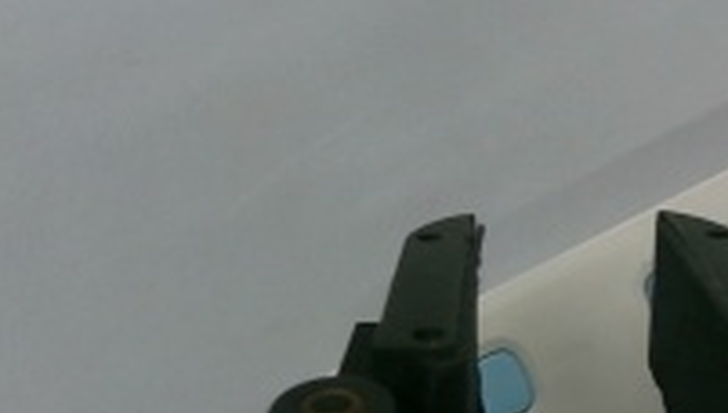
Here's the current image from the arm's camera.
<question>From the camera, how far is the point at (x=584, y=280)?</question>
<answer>0.129 meters.</answer>
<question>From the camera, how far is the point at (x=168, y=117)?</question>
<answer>0.199 meters.</answer>
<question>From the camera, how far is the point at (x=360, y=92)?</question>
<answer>0.183 meters.</answer>
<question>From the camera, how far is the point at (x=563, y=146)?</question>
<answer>0.165 meters.</answer>
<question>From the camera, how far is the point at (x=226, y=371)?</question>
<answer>0.180 meters.</answer>
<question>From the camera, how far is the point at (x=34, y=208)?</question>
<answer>0.206 meters.</answer>
